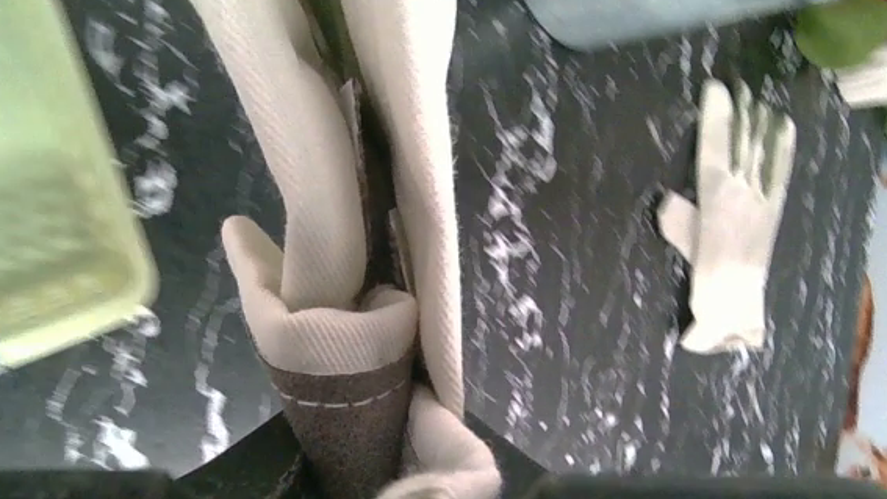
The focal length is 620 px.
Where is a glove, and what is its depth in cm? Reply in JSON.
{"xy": [725, 235], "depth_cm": 58.2}
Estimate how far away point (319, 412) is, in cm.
8.9
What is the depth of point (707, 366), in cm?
61.5
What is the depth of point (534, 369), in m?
0.49
